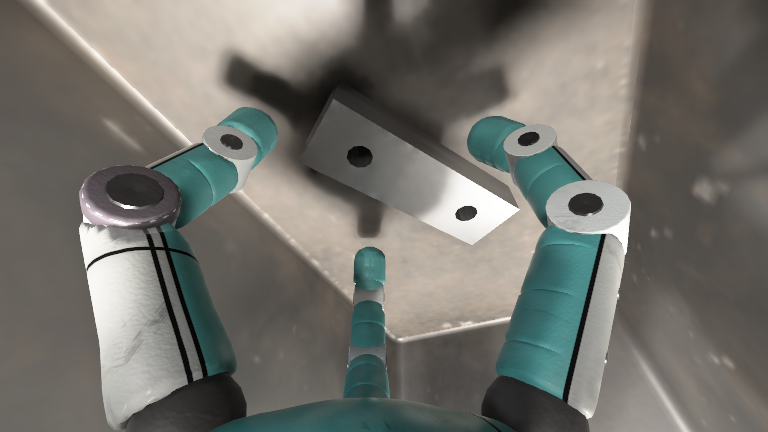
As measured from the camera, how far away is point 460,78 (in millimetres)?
119

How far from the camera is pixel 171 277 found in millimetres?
51

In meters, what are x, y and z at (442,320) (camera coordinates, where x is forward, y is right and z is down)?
(0.265, 0.052, 0.093)

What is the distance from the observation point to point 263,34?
0.352 ft

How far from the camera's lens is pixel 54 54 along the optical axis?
0.335 feet

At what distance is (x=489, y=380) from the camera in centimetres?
24.2

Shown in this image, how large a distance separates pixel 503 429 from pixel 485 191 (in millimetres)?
108

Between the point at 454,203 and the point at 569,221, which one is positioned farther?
the point at 454,203

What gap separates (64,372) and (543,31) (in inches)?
7.30

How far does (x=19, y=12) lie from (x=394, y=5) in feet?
0.400

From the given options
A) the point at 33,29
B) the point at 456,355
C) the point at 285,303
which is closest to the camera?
the point at 33,29

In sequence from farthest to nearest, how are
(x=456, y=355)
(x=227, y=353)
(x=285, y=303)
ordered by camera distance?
(x=456, y=355), (x=285, y=303), (x=227, y=353)

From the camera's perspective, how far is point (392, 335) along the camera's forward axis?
28.6cm

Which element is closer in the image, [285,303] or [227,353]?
[227,353]

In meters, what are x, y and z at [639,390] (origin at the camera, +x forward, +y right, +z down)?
(0.201, 0.172, 0.118)

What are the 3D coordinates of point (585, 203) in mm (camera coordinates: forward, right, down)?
(62, 42, -3)

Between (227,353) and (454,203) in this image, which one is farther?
(454,203)

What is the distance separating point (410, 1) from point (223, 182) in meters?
0.085

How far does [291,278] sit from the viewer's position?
0.182 m

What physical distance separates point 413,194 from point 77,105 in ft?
0.422

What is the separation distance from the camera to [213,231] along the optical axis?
141mm

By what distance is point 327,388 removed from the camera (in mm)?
184

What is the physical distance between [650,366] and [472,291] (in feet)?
0.409
